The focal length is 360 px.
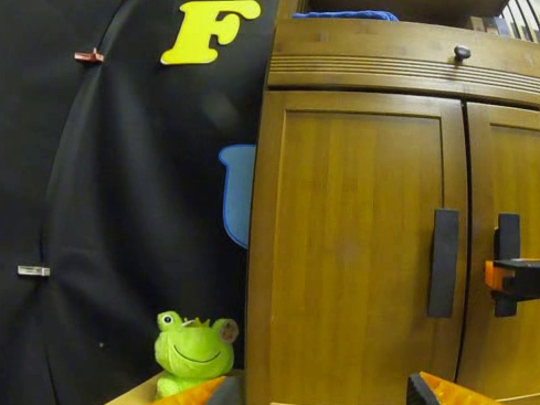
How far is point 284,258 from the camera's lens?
1.461 ft

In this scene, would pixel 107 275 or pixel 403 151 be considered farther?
pixel 107 275

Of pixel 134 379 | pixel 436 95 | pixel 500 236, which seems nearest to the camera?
pixel 500 236

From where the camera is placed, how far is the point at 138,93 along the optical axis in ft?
3.234

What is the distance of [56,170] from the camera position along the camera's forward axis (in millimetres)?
872

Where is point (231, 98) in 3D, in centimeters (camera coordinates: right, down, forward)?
(-11.8, -33.9, 97.7)

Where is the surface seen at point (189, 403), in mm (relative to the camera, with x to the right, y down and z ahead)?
(-35, 89, 117)

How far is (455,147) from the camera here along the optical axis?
427 millimetres

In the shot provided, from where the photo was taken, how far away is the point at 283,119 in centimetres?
46.8

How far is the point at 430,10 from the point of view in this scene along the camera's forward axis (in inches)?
31.99

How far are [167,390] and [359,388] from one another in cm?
31.6

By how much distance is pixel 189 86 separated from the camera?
0.989 metres

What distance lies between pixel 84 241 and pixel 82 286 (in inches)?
5.74

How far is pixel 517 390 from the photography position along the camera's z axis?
1.174ft

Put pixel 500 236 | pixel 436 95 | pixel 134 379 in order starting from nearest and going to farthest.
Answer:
pixel 500 236 < pixel 436 95 < pixel 134 379

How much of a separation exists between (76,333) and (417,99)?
1.073 meters

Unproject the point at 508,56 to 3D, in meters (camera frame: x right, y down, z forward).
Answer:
(0.369, -0.274, 0.425)

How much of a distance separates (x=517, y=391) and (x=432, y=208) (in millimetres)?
355

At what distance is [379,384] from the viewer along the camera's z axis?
1.338ft

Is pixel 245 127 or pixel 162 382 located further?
pixel 245 127

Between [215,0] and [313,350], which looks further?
[215,0]

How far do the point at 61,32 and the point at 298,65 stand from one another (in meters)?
0.780
